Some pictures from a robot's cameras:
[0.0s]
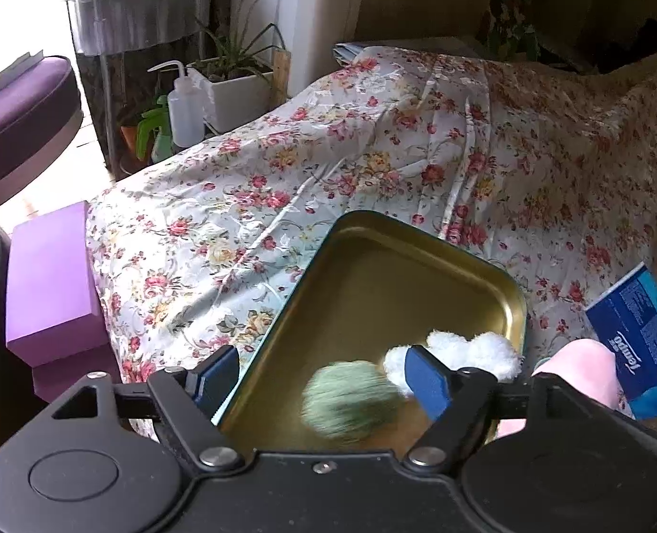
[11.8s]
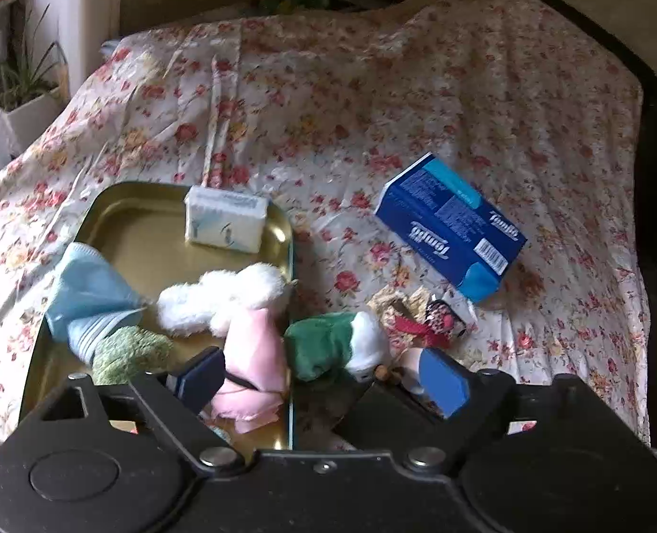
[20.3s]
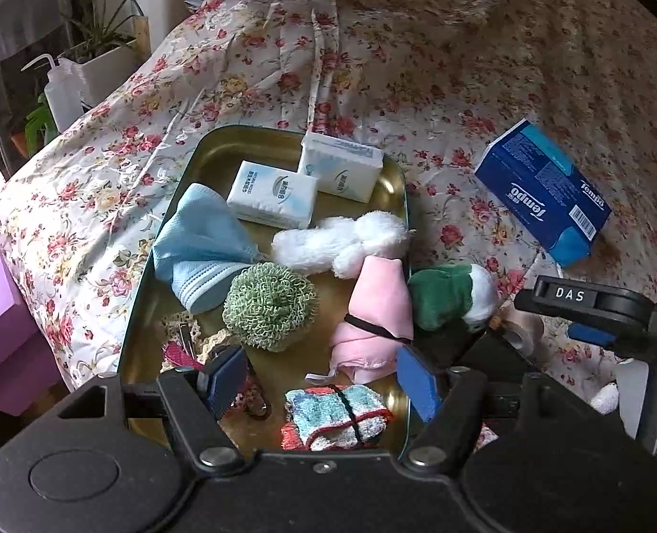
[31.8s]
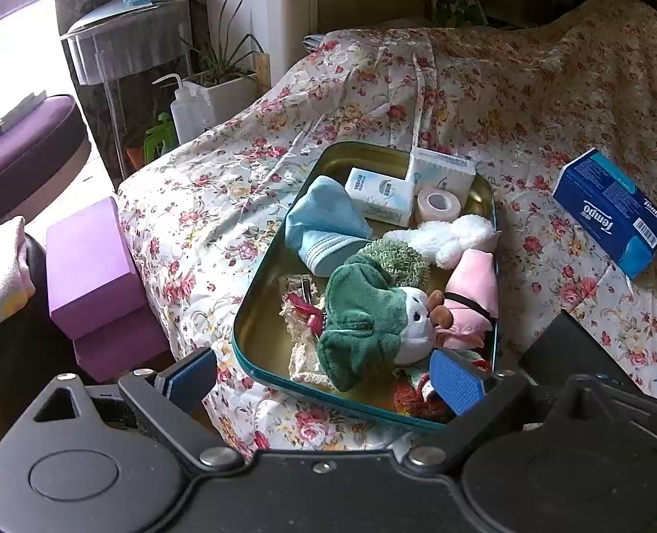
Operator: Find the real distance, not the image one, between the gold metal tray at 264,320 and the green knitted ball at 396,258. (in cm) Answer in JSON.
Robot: {"answer_cm": 12.0}
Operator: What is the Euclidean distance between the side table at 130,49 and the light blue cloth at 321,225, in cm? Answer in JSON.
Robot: {"answer_cm": 67.6}
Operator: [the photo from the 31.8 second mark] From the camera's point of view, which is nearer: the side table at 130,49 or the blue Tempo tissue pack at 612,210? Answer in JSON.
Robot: {"answer": "blue Tempo tissue pack"}
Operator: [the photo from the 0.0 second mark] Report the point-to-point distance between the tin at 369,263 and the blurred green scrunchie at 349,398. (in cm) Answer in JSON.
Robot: {"answer_cm": 14.9}
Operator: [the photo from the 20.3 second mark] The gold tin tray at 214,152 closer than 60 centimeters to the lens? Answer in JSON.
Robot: {"answer": true}
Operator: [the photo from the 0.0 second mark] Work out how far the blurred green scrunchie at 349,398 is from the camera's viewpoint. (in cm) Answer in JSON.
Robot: {"answer_cm": 21.9}
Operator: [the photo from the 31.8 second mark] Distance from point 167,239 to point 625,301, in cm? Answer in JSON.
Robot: {"answer_cm": 53.6}
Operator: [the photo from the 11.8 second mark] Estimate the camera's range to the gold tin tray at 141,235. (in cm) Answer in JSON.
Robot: {"answer_cm": 31.6}
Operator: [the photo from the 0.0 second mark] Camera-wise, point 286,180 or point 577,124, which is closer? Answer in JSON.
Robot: {"answer": "point 286,180"}
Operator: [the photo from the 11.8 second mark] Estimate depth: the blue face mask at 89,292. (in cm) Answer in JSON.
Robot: {"answer_cm": 22.1}
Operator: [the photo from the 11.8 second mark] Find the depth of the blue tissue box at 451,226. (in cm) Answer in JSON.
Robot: {"answer_cm": 34.5}
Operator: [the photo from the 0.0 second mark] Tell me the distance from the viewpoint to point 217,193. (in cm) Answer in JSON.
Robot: {"answer_cm": 36.3}
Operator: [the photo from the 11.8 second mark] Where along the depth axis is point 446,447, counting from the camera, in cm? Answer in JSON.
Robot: {"answer_cm": 6.2}
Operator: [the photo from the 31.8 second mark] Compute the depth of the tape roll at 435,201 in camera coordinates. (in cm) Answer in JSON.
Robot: {"answer_cm": 37.0}
